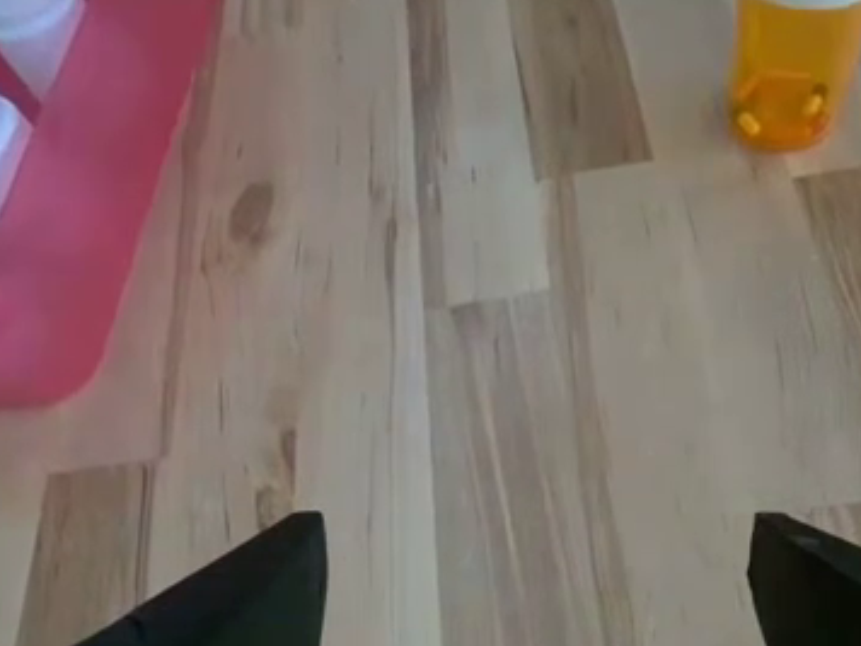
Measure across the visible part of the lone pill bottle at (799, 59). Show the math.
Physical size ≈ 3.8 cm
Edges: (732, 55), (855, 63)
Size in pixels = √((855 − 732)² + (63 − 55)²) = 123 px
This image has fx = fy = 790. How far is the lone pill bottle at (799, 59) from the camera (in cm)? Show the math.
Depth = focal length × physical size ÷ size in pixels = 790 × 3.8 ÷ 123 = 24.4 cm
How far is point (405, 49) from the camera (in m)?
0.34
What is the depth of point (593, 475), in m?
0.23
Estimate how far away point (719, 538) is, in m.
0.22
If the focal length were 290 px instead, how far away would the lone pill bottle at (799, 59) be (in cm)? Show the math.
Depth = focal length × physical size ÷ size in pixels = 290 × 3.8 ÷ 123 = 9.0 cm
